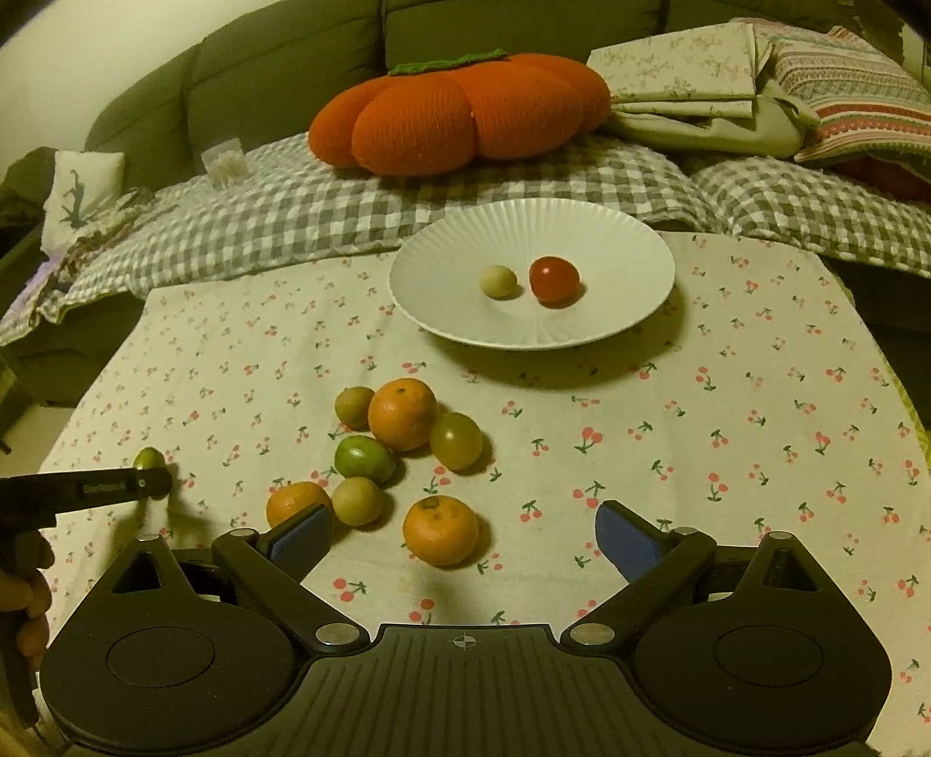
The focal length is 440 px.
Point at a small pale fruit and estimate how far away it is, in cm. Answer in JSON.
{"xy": [356, 498], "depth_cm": 21.8}
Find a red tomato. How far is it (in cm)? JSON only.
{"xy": [554, 277], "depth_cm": 30.8}
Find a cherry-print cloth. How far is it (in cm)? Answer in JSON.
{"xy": [748, 411], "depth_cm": 23.2}
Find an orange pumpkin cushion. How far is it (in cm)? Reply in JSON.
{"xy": [437, 119], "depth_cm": 35.0}
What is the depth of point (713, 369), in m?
0.259
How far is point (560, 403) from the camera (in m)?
0.263
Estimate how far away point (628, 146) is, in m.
0.463
